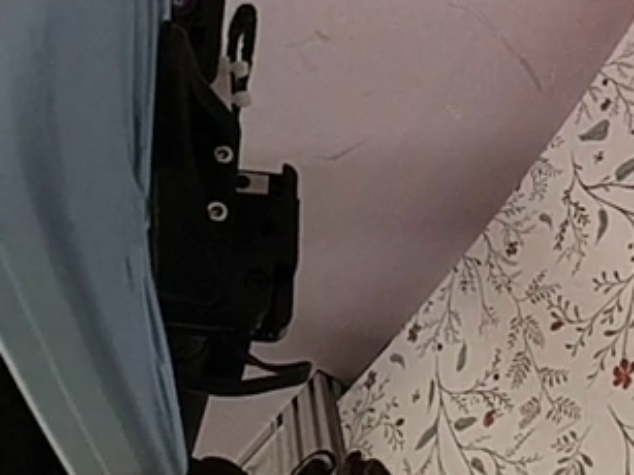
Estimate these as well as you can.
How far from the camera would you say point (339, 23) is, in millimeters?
582mm

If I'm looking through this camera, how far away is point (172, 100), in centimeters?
19.0cm

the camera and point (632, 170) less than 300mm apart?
No

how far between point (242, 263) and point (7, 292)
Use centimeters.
15.9cm

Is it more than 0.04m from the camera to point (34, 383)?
Yes

